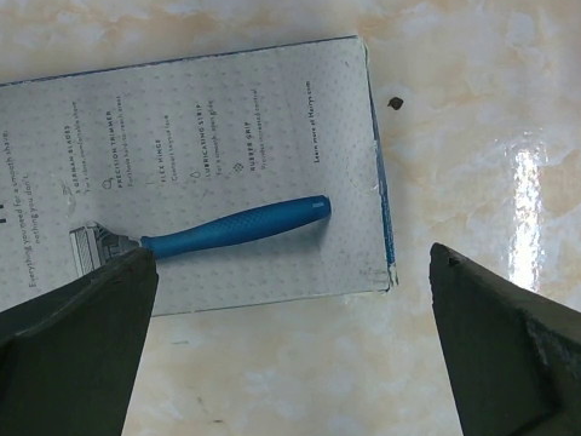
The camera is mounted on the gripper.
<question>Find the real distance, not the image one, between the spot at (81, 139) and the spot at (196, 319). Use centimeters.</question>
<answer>10.7 cm</answer>
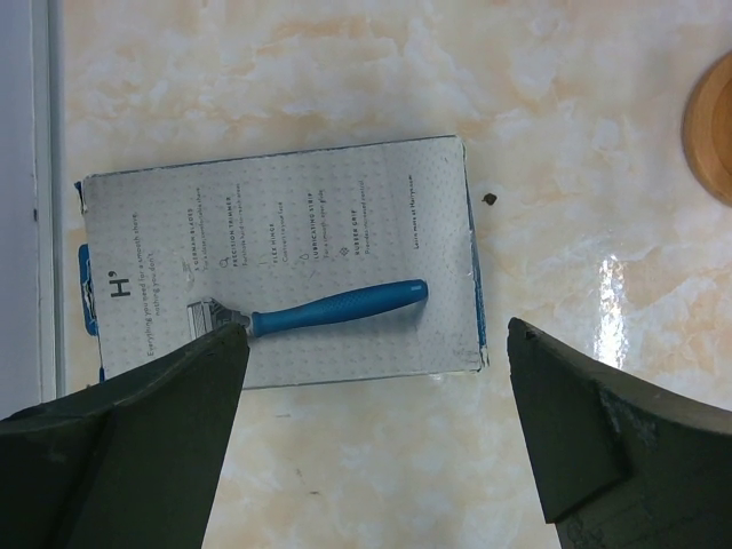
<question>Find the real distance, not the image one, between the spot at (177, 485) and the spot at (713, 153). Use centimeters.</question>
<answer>27.7 cm</answer>
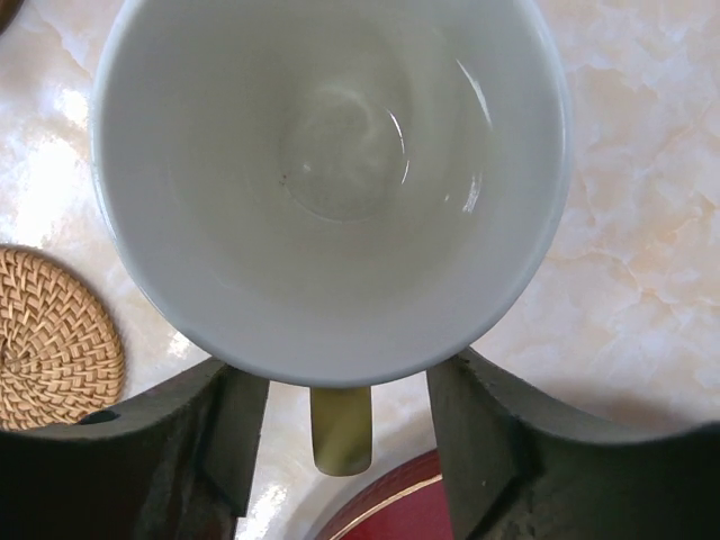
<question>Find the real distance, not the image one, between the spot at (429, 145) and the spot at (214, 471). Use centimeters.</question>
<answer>10.5 cm</answer>
